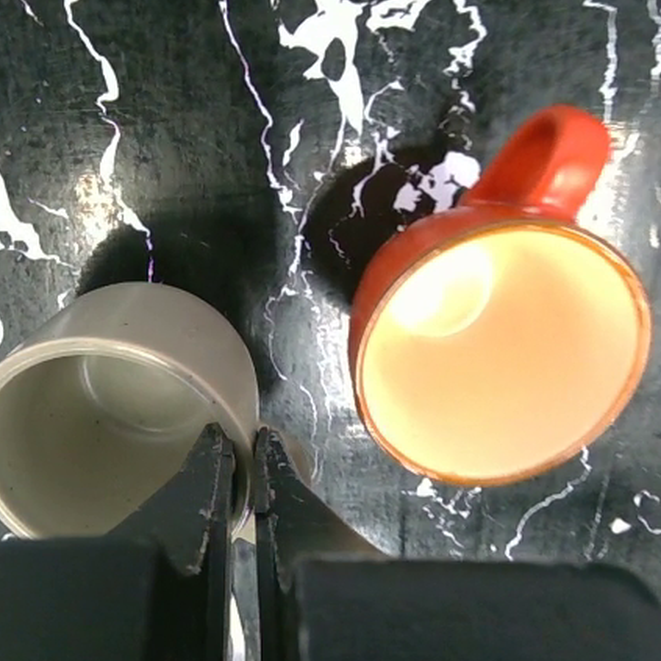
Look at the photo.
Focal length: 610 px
<question>The beige mug at (89, 416) is how far from the orange cup at (499, 330)?</question>
<answer>Roughly 11.5 centimeters in a straight line.</answer>
<question>Measured side to side, is the orange cup at (499, 330) larger than 10 centimeters? Return a boolean.</question>
<answer>False</answer>
<question>Depth to the beige mug at (89, 416), please.</question>
<answer>Close to 17.6 centimeters.</answer>
